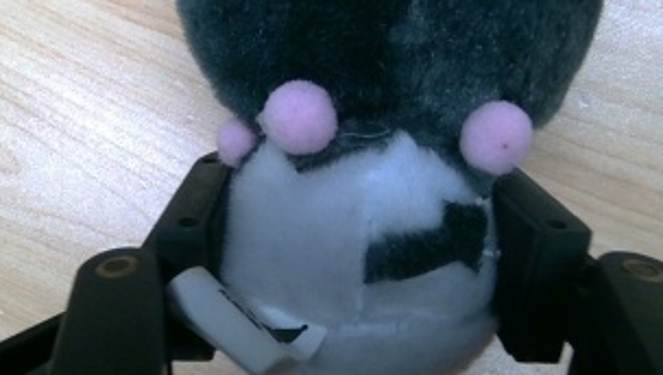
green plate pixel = No green plate visible
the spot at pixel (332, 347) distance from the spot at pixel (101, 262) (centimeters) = 3.7
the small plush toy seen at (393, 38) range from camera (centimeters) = 6.6
